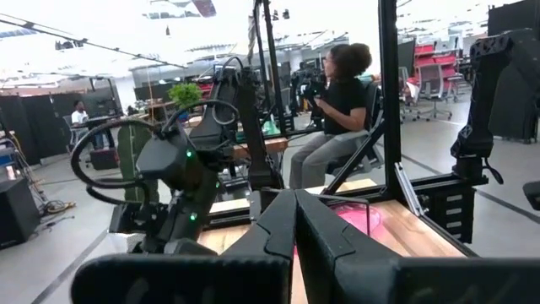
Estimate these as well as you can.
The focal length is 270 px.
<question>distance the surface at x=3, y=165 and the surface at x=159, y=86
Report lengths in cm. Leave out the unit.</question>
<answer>251.0</answer>
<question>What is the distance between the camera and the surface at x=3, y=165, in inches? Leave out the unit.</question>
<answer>136.8</answer>
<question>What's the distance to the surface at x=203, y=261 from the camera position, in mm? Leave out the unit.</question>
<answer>36</answer>
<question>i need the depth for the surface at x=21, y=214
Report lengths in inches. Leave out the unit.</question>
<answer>108.0</answer>
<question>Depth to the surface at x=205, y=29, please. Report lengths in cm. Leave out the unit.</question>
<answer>480.1</answer>
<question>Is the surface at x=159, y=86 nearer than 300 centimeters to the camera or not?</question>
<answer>No</answer>
